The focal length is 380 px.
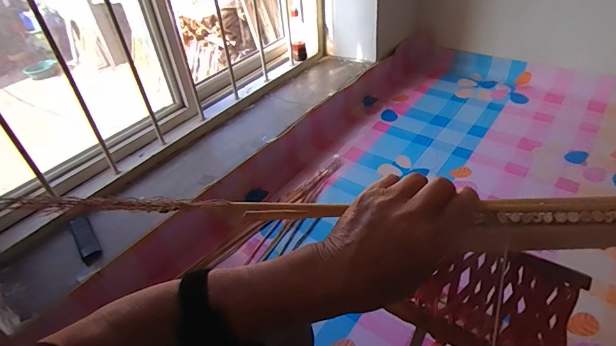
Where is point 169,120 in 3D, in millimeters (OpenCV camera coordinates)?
(-461, -174, 1256)

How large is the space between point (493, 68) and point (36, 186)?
5.612 ft

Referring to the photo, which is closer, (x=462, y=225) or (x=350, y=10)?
(x=462, y=225)

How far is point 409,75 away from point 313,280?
1.59 meters

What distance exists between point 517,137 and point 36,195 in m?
1.50

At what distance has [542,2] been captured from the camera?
1483 mm

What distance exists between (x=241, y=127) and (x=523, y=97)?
1089mm

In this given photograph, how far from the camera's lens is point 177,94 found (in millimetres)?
1284

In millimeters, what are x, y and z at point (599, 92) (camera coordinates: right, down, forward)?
(1076, -296, 1394)

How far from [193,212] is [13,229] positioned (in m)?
0.43

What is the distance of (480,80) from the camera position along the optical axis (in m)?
1.63

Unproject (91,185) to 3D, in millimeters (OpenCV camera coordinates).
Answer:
(-619, 36, 1080)

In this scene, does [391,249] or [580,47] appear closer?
[391,249]

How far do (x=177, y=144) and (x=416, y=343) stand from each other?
0.90 metres

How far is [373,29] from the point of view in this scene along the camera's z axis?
58.87 inches

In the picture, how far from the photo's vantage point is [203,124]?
1.29 metres

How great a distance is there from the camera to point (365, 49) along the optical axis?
154.6cm

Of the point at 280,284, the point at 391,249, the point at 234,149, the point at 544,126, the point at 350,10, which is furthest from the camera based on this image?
the point at 350,10

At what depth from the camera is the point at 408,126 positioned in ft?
4.71

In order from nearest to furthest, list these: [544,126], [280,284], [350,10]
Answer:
1. [280,284]
2. [544,126]
3. [350,10]

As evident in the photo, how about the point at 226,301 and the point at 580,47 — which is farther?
the point at 580,47

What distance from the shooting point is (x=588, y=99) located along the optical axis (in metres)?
1.40

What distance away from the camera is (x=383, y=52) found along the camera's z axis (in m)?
1.54
